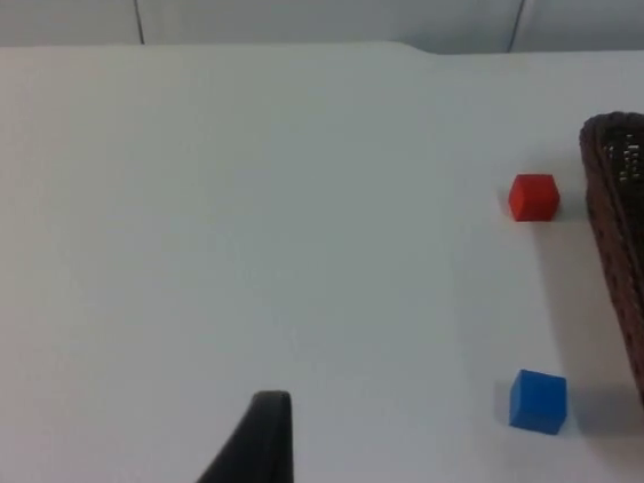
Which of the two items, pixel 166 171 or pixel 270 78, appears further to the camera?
pixel 270 78

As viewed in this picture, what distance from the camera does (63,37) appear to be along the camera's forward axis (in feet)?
2.347

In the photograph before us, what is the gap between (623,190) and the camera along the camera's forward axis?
58.3cm

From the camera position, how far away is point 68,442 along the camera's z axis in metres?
0.436

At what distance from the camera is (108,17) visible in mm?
703

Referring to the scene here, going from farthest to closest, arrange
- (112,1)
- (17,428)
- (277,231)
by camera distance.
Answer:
(112,1), (277,231), (17,428)

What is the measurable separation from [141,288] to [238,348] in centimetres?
9.1

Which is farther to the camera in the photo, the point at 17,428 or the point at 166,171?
the point at 166,171

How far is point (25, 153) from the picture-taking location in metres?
0.611

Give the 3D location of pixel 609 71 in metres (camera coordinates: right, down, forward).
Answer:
(0.294, -0.174, 0.731)

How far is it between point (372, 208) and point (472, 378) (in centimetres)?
17.1

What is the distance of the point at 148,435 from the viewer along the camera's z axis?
44.2cm

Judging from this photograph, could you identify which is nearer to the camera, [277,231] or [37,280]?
[37,280]

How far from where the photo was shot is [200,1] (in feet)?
2.298

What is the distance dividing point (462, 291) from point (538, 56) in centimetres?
33.7

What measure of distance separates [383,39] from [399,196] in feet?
0.778

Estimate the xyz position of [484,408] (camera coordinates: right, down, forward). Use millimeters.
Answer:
(107, 110, 464)

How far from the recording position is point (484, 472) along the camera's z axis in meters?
0.435

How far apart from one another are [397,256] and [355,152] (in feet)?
0.415

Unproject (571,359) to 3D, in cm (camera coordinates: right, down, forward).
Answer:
(17.3, 8.2, 49.2)

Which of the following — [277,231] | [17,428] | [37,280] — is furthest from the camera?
[277,231]

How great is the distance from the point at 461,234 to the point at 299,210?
0.134m

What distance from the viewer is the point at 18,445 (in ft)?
1.421
